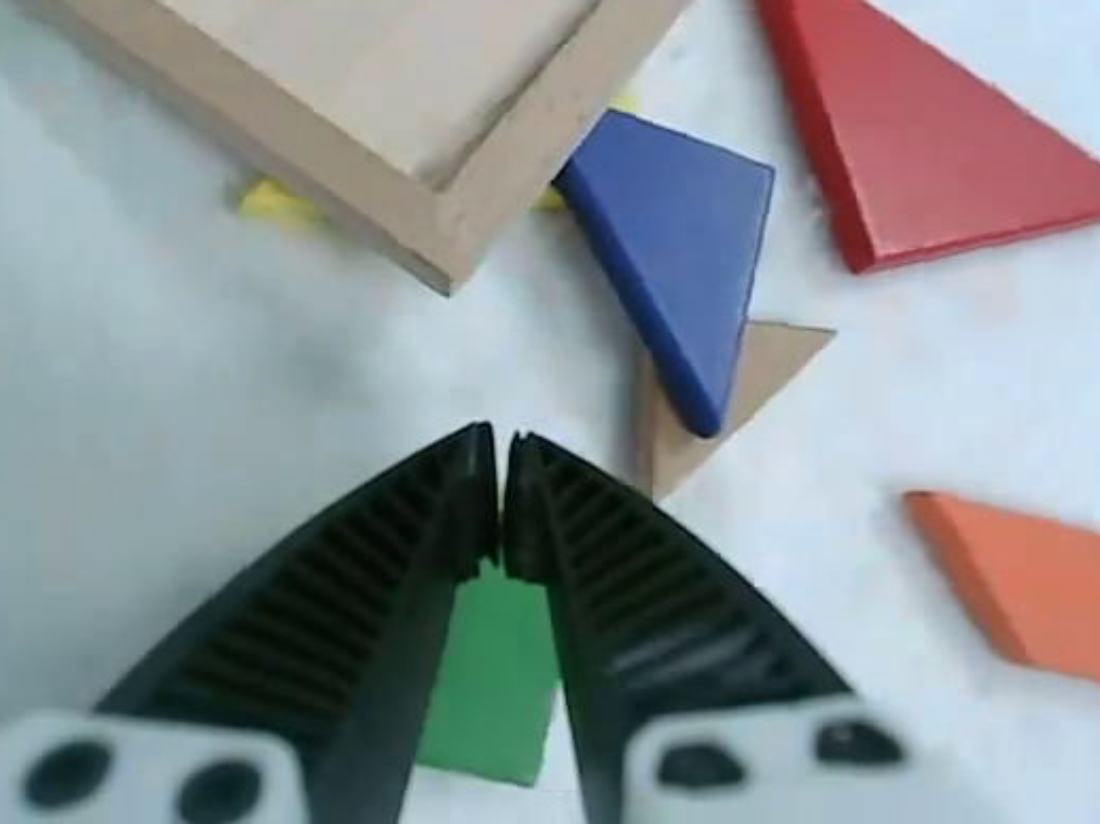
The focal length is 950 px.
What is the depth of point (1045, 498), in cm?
17.6
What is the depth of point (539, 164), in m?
0.140
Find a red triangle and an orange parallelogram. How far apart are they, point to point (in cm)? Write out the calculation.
Red triangle: at (920, 115), depth ≈ 18.1 cm
Orange parallelogram: at (1058, 594), depth ≈ 16.5 cm
Offset in the image plane ≈ 8.7 cm
Depth offset = 18.1 − 16.5 = 1.6 cm
Total distance = √(offset in the image plane² + depth offset²) = √(8.7² + 1.6²) = 8.8 cm
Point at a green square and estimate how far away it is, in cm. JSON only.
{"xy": [499, 681], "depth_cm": 13.8}
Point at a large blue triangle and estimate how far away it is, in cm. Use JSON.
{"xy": [677, 242], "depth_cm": 15.5}
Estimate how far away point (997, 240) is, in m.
0.179
